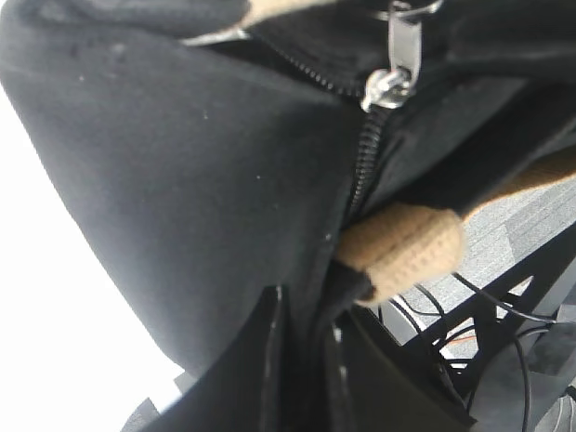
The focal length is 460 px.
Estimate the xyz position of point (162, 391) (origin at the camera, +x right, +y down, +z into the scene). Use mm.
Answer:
(-85, 119, 318)

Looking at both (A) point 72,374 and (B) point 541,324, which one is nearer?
(A) point 72,374

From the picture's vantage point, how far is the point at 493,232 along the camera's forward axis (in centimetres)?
141.8

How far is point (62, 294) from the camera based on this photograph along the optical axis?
28.4 cm

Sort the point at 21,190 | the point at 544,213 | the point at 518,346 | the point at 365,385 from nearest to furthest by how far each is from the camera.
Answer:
the point at 365,385 < the point at 21,190 < the point at 518,346 < the point at 544,213

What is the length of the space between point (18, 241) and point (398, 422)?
0.870 ft

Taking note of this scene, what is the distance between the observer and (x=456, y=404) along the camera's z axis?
476 mm

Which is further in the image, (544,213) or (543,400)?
(544,213)

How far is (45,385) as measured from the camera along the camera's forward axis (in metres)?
0.29

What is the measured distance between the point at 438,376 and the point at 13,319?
1.318ft

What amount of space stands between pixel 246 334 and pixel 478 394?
1.560 feet

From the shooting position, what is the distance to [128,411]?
314 mm

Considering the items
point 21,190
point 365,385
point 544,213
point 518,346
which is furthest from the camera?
point 544,213

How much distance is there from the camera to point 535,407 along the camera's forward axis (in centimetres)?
50.9

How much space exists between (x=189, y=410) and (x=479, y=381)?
49.0 centimetres

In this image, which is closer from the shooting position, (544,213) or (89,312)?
(89,312)

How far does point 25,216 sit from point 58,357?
0.09m

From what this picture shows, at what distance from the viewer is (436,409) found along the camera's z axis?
73 millimetres

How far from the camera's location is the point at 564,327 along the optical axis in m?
0.48

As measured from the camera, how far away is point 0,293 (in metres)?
0.27

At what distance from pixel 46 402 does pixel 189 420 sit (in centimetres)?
27.3

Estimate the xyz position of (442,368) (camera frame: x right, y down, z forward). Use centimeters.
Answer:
(17.1, 16.8, 51.6)

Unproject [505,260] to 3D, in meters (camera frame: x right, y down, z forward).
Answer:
(0.694, 0.141, 1.470)
